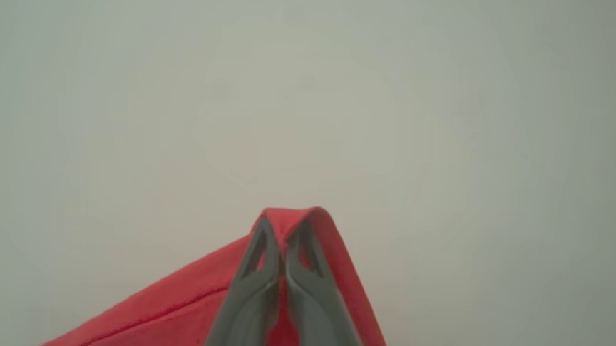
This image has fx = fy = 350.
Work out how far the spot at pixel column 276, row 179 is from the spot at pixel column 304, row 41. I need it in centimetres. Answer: 13.2 cm
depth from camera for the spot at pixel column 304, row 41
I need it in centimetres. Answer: 33.3 cm
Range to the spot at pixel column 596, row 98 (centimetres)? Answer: 28.6 cm
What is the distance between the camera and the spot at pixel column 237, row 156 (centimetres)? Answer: 34.2 cm
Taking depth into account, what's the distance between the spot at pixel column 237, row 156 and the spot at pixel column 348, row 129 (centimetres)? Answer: 11.0 cm
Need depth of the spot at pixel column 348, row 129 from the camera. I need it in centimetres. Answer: 32.3 cm
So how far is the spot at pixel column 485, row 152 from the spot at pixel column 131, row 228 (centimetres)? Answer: 34.9 cm
